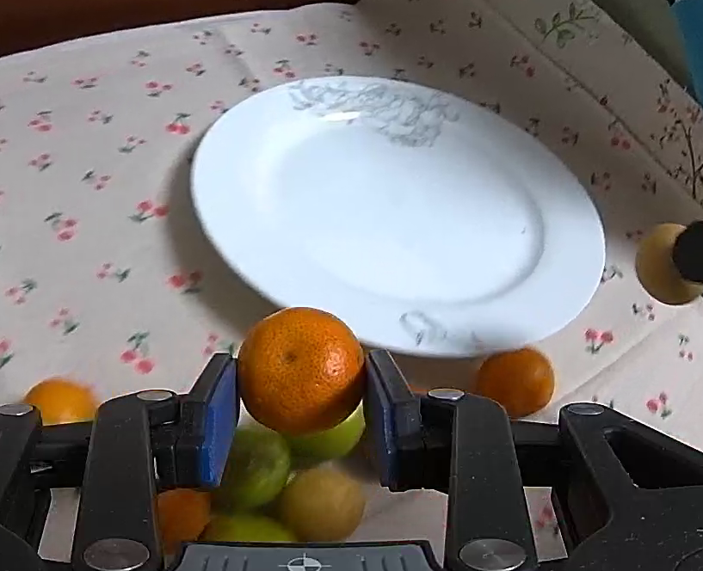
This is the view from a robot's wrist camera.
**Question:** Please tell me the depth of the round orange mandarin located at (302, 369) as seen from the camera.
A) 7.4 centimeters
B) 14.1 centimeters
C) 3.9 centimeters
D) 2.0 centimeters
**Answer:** B) 14.1 centimeters

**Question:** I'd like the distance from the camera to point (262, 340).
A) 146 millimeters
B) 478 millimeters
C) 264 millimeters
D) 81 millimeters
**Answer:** A) 146 millimeters

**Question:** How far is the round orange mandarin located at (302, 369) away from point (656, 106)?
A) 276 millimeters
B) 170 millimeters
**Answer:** A) 276 millimeters

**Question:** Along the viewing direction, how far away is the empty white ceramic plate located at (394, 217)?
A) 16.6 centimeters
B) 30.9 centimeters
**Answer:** B) 30.9 centimeters

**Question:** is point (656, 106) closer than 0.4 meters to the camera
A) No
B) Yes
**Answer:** B) Yes

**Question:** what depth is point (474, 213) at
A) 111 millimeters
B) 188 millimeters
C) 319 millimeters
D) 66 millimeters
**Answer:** C) 319 millimeters

